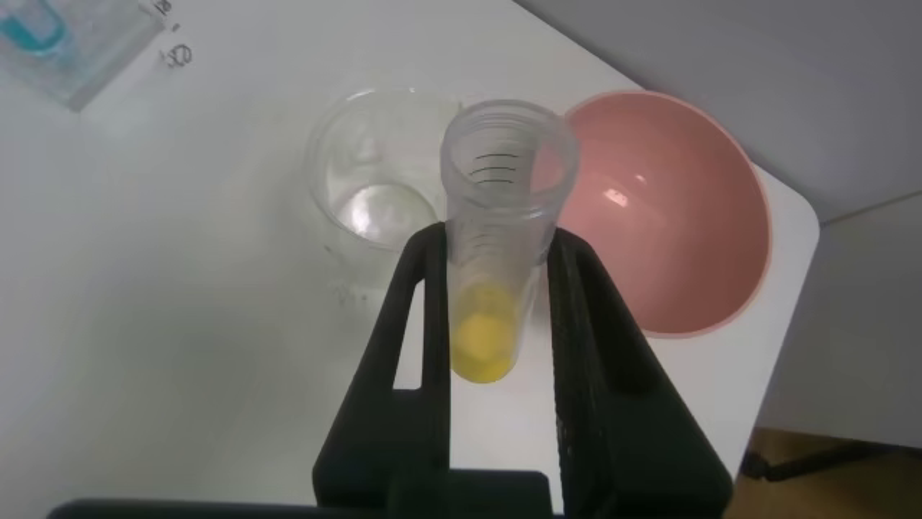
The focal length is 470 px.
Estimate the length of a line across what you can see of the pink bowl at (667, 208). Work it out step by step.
Actual span ≈ 14.8 cm
Edge pixels: (584, 102), (744, 306)
Span in pixels = √((744 − 584)² + (306 − 102)²) = 259 px
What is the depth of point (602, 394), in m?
0.08
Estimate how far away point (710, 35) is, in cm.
31.3
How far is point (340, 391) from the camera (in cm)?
27.9
